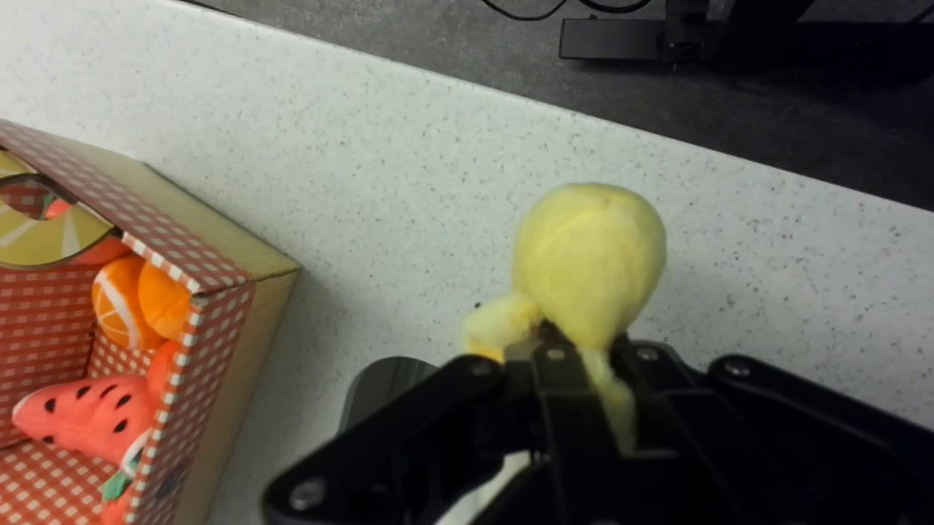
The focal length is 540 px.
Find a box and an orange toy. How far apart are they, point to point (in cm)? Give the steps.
Box: at (238, 275), depth ≈ 24.3 cm
Orange toy: at (114, 289), depth ≈ 29.5 cm
Gap in the image plane ≈ 9.1 cm
Depth gap = 29.5 − 24.3 = 5.2 cm
Distance = √(gap in the image plane² + depth gap²) = √(9.1² + 5.2²) = 10.5 cm
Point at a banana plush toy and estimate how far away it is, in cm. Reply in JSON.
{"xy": [588, 259], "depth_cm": 15.0}
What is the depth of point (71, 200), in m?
0.231
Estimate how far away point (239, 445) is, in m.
0.353
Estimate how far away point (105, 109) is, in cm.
34.7
